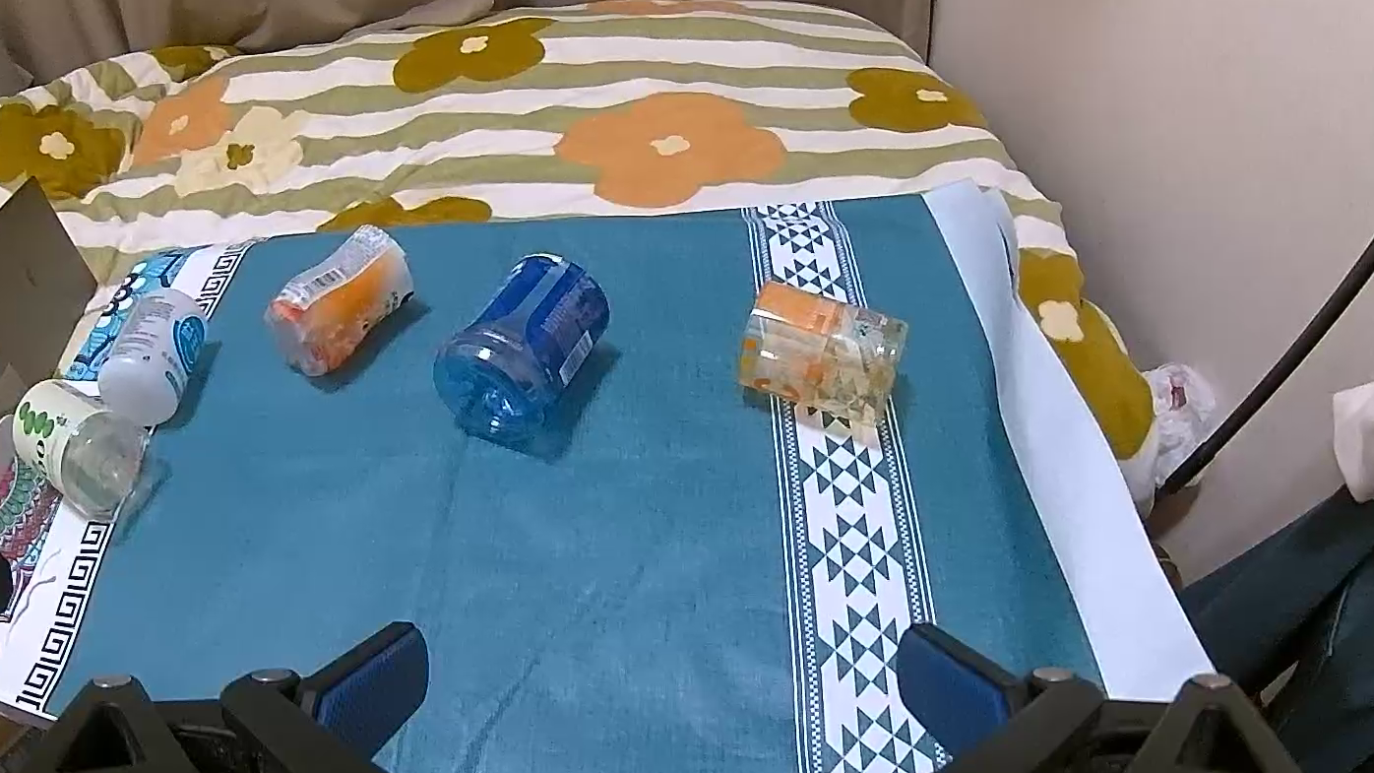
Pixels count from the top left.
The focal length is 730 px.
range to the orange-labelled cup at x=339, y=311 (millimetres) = 383
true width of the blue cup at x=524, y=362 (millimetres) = 59
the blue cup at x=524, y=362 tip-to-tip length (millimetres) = 105
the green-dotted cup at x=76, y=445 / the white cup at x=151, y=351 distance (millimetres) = 76
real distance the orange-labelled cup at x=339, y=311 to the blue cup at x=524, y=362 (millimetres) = 131
